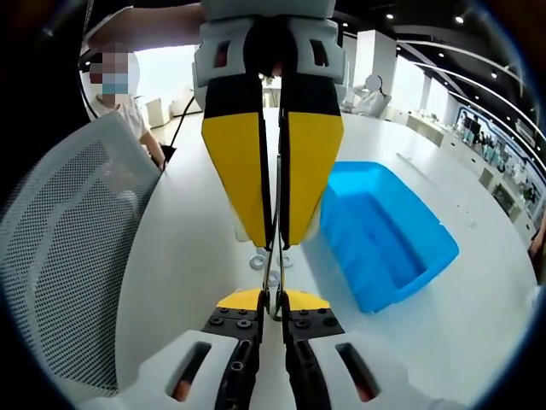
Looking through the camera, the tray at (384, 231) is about 0.192 meters away.
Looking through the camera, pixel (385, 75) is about 2.597 meters away.
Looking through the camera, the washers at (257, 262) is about 0.162 meters away.
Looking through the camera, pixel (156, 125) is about 2.942 meters away.
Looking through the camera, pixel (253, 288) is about 0.143 meters away.
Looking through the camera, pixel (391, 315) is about 0.117 meters away.
